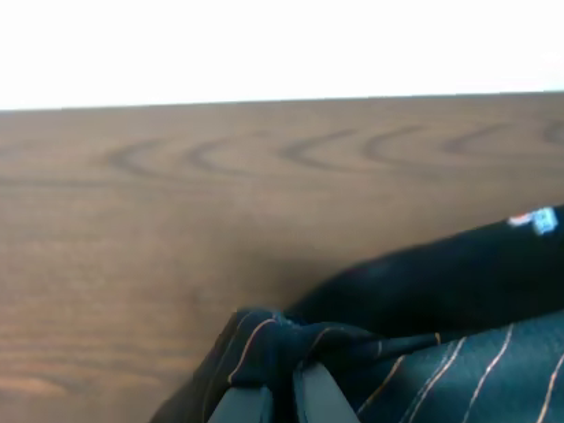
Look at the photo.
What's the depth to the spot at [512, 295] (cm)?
40.2 cm.
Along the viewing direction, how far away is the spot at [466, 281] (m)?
0.409 m.
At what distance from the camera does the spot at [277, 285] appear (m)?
0.405 m.
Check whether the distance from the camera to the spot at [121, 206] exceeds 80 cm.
No.
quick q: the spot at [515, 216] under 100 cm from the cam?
Yes.
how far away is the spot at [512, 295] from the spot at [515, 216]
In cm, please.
10.0 cm.
